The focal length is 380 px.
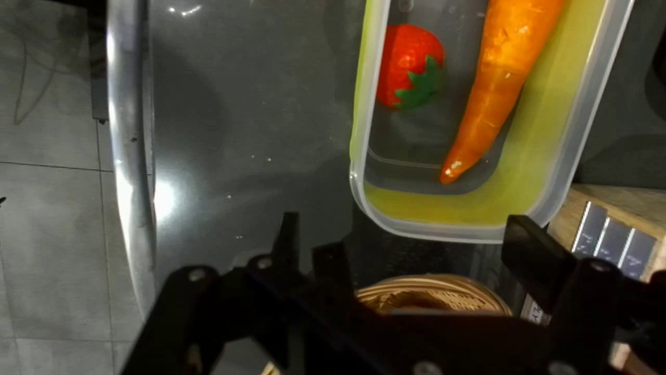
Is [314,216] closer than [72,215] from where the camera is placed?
Yes

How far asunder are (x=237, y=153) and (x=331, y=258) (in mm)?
103

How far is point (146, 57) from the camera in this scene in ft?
0.729

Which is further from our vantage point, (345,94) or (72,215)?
(72,215)

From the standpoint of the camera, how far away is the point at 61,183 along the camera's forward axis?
1.097 meters

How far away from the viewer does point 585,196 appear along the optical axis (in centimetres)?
24.8

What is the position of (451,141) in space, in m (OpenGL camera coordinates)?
(0.078, 0.031, -0.253)

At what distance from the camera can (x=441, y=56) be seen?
0.195 m

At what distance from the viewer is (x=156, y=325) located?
88 millimetres

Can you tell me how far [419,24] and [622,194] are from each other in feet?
0.578

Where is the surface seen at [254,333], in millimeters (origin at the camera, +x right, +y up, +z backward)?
(-24, -44, -116)

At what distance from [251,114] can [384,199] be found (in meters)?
0.098

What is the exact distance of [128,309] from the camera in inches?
49.54

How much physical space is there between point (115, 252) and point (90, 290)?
16.1 centimetres

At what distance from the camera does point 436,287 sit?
0.689 ft

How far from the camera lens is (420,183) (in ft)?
0.835
